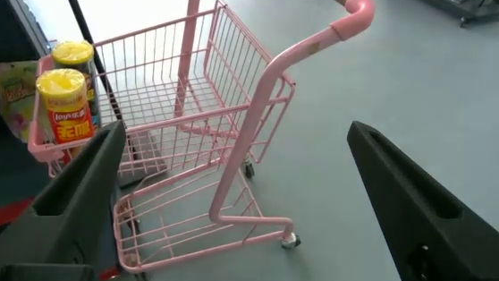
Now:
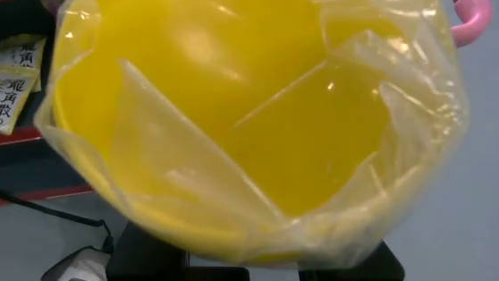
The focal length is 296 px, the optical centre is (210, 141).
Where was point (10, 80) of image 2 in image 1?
out of view
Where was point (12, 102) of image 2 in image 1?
out of view
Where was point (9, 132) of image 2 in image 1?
out of view
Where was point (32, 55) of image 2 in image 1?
out of view
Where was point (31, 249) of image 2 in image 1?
out of view
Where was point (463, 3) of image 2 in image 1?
[350, 0]
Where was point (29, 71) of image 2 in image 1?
out of view
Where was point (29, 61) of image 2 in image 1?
out of view
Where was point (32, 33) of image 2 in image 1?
out of view
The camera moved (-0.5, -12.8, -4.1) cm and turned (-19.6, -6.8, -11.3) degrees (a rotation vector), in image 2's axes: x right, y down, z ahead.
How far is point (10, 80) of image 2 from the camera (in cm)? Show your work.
In image 1: out of view, so can't triangulate
Estimated depth ~ 77.6 cm
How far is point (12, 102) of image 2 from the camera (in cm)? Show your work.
In image 1: out of view, so can't triangulate
Estimated depth ~ 75.0 cm
